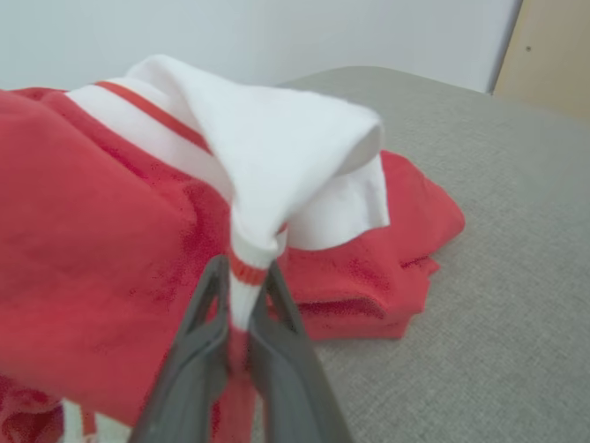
Given the spot at pixel column 505, row 115 and the spot at pixel column 299, row 3, the farther one from the lens is the spot at pixel column 299, row 3.
In terms of distance to the camera, between the spot at pixel column 419, row 187 and the spot at pixel column 523, row 227 the larger belongs to the spot at pixel column 523, row 227.
From where the picture was taken, the spot at pixel column 407, row 230 is about 209 mm away.
Taking depth into account, the spot at pixel column 523, row 227 and the spot at pixel column 403, row 340 are 128 mm apart.
The depth at the spot at pixel column 405, row 198 is 217 mm.
The spot at pixel column 407, row 230 lies at a distance from the spot at pixel column 405, row 198 of about 17 mm.
From the lens, the spot at pixel column 403, row 340 is about 191 mm away.
